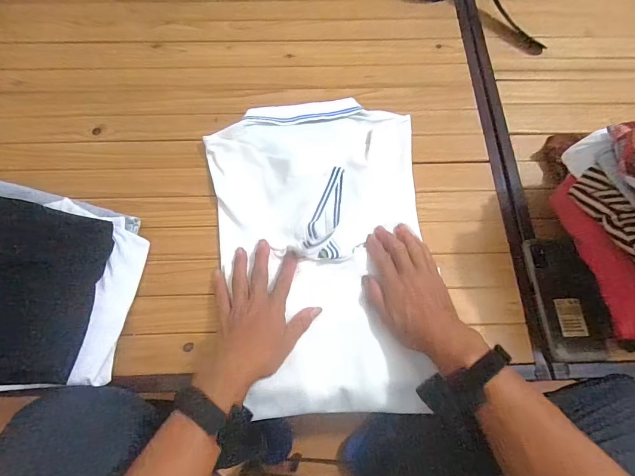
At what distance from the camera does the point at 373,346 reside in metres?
0.450

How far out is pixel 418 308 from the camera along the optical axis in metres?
0.421

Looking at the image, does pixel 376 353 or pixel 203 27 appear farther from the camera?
pixel 203 27

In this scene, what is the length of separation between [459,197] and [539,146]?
160 mm

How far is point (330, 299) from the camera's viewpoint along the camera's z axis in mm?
471

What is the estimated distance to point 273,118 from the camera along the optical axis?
1.842 ft

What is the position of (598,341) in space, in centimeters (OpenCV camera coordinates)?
(35.8, 13.2, 45.5)

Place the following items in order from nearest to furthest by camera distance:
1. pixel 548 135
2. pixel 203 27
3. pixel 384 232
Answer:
pixel 384 232, pixel 548 135, pixel 203 27

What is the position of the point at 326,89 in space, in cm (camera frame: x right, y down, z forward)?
(1.6, -26.0, 62.6)

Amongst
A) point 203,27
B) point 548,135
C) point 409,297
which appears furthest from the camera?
point 203,27

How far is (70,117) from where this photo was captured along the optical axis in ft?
1.916

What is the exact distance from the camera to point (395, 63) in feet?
2.079

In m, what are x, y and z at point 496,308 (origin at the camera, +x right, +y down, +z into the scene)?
(0.241, 0.095, 0.480)

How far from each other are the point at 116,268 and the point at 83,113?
0.300 m

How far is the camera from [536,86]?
62.7cm

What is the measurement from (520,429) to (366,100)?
0.511 meters

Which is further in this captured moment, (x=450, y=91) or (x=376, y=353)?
(x=450, y=91)

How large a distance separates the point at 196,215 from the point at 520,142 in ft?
1.712

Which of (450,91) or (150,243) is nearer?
(150,243)

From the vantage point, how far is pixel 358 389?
43.8 cm

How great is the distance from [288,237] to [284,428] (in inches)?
17.94

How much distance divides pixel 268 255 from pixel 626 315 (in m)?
0.402

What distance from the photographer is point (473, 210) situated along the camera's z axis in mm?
530
